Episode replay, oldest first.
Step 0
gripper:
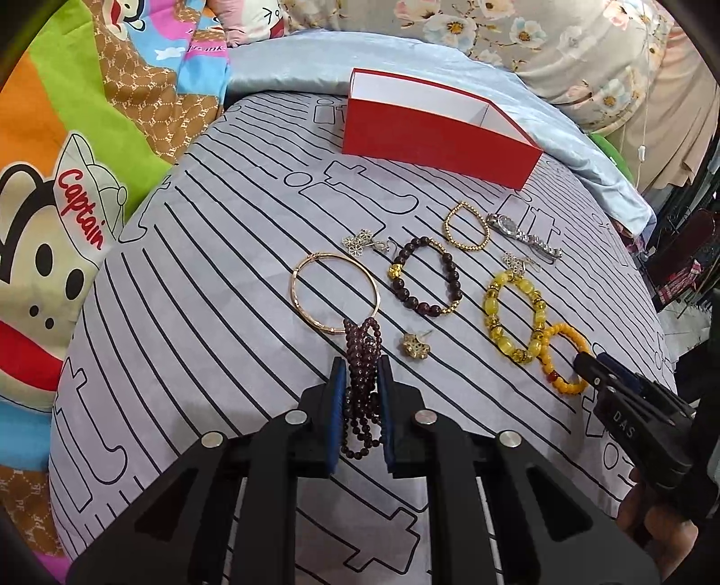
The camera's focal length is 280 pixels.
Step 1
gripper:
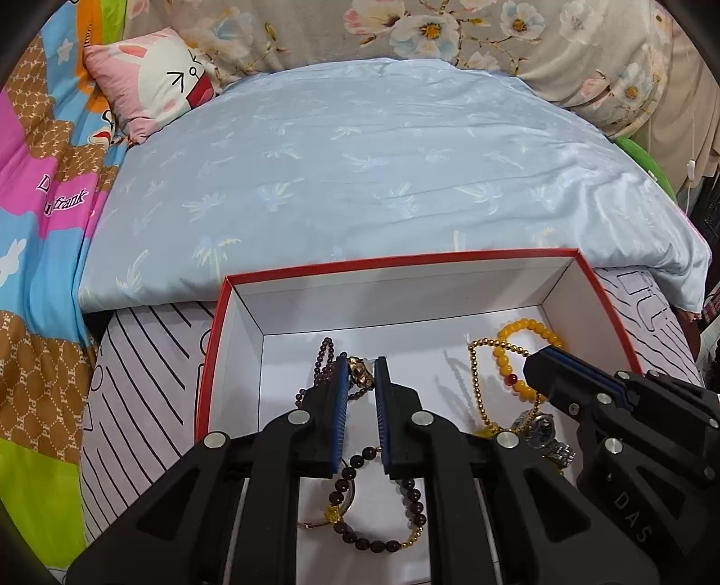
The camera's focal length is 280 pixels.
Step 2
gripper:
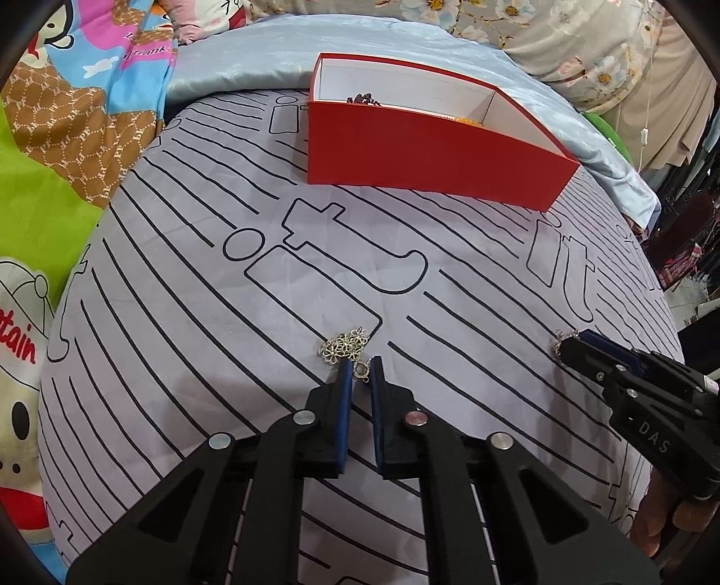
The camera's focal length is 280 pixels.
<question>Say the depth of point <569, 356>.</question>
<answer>135 millimeters</answer>
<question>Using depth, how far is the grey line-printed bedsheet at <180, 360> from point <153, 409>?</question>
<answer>31 millimeters</answer>
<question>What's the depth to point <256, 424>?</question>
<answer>108 millimeters</answer>
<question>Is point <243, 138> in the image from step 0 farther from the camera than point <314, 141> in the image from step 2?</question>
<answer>Yep</answer>
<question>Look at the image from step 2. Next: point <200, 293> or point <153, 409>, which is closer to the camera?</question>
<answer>Point <153, 409></answer>
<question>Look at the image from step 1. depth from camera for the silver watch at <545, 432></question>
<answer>119 millimeters</answer>
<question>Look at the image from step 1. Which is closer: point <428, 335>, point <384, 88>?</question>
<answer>Point <428, 335></answer>
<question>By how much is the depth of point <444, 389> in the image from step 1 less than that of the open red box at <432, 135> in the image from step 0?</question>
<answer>82 millimeters</answer>
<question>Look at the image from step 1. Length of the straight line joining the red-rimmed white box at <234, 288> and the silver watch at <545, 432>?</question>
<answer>198 millimeters</answer>
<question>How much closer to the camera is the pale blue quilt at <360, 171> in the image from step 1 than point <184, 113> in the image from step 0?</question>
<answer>54 millimeters</answer>
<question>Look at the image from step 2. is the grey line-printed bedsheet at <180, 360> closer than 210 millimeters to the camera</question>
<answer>Yep</answer>
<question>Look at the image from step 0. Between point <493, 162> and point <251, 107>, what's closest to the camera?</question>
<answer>Point <493, 162></answer>
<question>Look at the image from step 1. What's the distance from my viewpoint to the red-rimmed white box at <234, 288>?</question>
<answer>144 millimeters</answer>
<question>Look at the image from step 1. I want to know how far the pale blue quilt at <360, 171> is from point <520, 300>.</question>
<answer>185 millimeters</answer>
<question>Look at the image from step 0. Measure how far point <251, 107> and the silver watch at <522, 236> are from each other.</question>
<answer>407 millimeters</answer>
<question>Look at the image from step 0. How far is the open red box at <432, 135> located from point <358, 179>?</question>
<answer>93 millimeters</answer>
